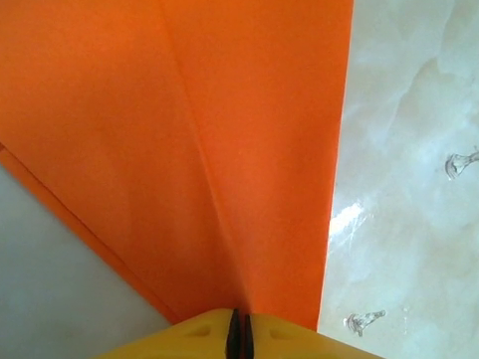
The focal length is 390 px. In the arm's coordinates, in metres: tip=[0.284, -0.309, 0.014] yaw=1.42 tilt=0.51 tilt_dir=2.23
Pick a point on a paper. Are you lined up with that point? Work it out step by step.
Paper: at (196, 117)
Where the gripper would land: (240, 329)
Offset right in the picture ≈ -0.012 m
Offset up in the picture ≈ 0.050 m
Picture right, in the arm's axes = (cos(yaw), sin(yaw)) = (cos(1.42), sin(1.42)) = (0.150, 0.989)
Picture up, in the arm's axes = (-sin(yaw), cos(yaw)) = (-0.989, 0.150)
Move = offset right × picture right + offset up × picture up = -0.012 × (0.150, 0.989) + 0.050 × (-0.989, 0.150) = (-0.051, -0.004) m
Target = tip + move = (0.284, -0.309) + (-0.051, -0.004) = (0.233, -0.313) m
Length of the move = √((-0.051)² + (-0.004)²) = 0.051 m
Lined up (within 0.02 m)? 0.051 ≥ 0.02, so no
